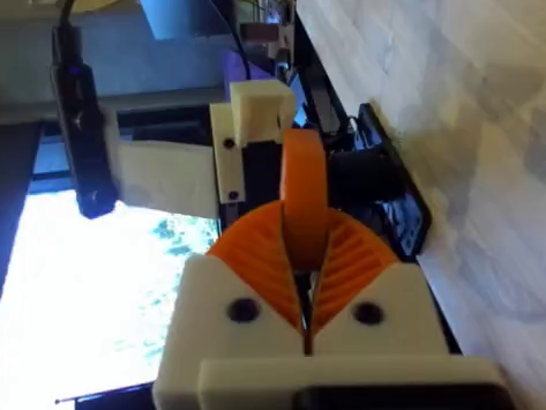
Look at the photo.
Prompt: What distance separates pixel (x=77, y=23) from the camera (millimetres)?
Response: 3161

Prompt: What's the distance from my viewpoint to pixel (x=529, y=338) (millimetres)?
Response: 284

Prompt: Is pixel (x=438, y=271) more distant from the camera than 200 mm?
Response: Yep

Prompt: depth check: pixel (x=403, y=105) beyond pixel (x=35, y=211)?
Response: Nope

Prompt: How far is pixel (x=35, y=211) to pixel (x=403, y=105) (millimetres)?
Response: 3227

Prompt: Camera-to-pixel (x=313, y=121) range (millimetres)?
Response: 854

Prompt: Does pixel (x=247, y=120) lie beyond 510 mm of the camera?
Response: Nope

